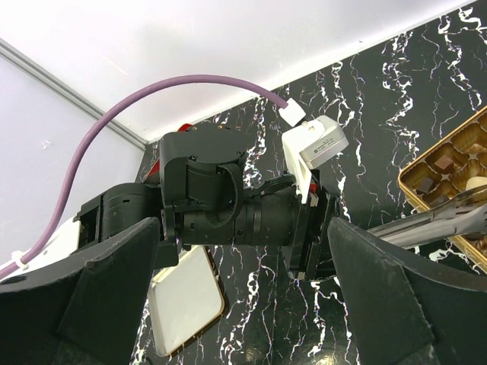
- Please say whether the gold compartmented box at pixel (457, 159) lies to the right of the robot's hand.
- yes
- From the tips of the fingers, how far forward along the approach axis is the gold compartmented box? No need to be exact. Tell me briefly.
- 22 centimetres or so.
